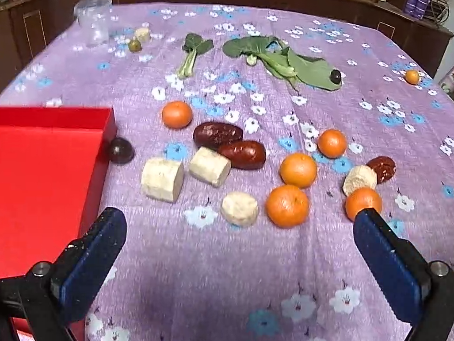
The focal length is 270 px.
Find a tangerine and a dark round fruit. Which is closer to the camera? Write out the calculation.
Tangerine: at (286, 203), depth ≈ 21.0 cm
Dark round fruit: at (122, 153), depth ≈ 24.8 cm
Compare the depths: 21.0 < 24.8
Answer: tangerine
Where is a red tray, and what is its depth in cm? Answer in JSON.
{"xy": [11, 184], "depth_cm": 20.0}
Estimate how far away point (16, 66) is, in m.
1.103
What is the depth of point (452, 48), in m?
1.305
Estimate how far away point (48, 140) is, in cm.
25.4
